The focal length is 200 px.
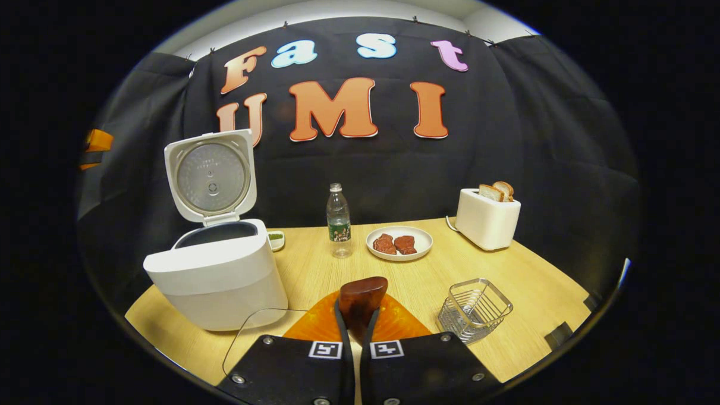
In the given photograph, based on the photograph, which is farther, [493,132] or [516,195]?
[516,195]

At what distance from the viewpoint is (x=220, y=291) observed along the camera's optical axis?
0.179 m

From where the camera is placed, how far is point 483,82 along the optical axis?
62.8cm

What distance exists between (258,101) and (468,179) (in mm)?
1036

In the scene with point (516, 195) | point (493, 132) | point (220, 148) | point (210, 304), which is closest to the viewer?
point (210, 304)

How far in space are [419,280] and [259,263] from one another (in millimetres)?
325

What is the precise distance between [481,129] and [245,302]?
1.052m

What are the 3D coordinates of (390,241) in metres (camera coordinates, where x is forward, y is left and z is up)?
(0.571, -0.095, -0.134)

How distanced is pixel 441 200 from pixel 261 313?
0.806 meters

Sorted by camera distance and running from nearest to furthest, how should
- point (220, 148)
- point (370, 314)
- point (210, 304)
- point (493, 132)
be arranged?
point (370, 314) < point (210, 304) < point (220, 148) < point (493, 132)

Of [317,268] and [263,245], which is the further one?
[317,268]

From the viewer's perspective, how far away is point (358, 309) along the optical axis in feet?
0.307

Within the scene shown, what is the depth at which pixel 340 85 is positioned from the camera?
65.6 centimetres

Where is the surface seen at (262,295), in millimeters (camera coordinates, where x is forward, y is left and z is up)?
(223, 143, -154)

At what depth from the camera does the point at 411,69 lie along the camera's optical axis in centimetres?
63.6

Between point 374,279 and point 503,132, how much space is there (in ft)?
3.405

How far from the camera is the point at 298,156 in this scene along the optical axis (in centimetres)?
74.3

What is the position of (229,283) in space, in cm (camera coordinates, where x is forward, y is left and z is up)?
(18.6, 17.0, -11.9)

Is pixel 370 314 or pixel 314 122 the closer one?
pixel 370 314

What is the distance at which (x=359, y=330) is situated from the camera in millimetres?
94

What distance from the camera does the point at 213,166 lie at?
1.139ft

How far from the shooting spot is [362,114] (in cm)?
69.7

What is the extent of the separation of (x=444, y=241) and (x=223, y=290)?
583mm
